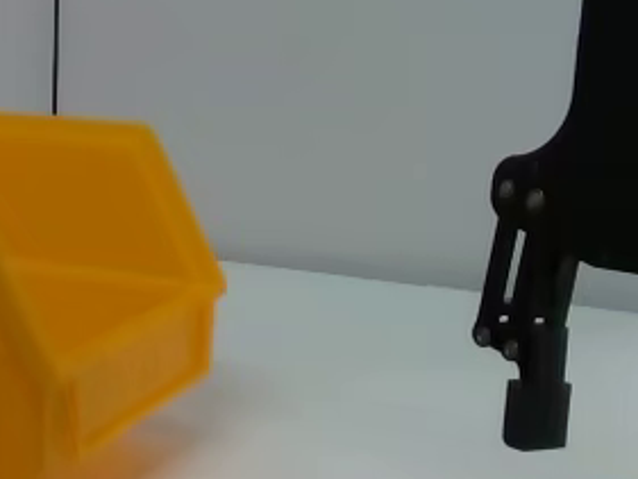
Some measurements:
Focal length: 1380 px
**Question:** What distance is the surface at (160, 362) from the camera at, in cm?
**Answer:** 49.1 cm from the camera.

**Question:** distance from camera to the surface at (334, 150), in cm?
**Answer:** 84.2 cm from the camera.

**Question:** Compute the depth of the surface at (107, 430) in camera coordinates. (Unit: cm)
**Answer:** The camera is 45.1 cm from the surface at (107, 430).

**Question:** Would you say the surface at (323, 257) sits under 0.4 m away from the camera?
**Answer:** No

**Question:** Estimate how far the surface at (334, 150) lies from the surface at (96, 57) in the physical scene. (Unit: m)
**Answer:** Just about 0.168 m.

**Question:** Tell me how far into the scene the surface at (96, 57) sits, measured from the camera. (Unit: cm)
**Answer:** Looks like 87.5 cm.

